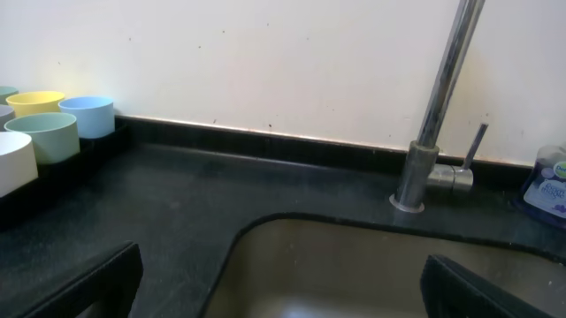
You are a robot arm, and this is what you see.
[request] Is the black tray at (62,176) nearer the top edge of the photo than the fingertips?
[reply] Yes.
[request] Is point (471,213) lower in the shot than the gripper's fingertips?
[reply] No.
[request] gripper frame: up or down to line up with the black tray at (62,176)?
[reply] You'd move down.
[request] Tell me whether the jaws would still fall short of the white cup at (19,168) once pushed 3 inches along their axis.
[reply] Yes.
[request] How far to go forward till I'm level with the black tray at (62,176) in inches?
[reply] Roughly 9.7 inches.
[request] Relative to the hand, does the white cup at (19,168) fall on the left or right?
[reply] The answer is left.
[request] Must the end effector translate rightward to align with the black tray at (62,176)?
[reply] No.
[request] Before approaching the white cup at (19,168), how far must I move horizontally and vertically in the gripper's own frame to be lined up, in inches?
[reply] You'd move 11.5 inches left and 3.1 inches down.
